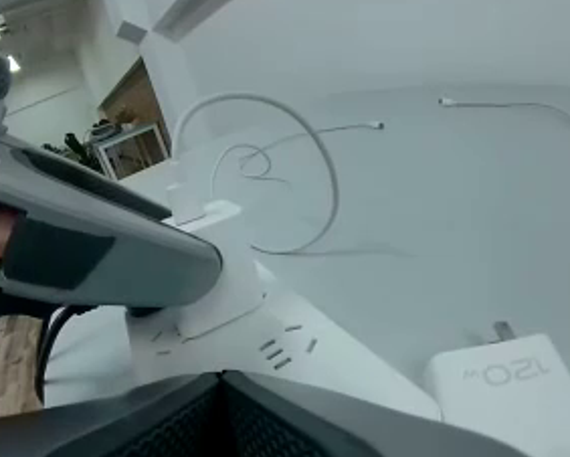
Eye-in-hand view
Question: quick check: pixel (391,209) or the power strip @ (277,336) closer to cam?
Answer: power strip @ (277,336)

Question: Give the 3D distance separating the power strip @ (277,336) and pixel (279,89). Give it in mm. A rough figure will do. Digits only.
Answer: 1615

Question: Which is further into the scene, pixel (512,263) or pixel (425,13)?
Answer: pixel (425,13)

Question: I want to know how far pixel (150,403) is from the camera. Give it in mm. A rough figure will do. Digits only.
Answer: 79

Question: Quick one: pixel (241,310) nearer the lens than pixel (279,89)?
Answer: yes

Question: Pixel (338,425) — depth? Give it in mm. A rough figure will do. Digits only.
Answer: 73

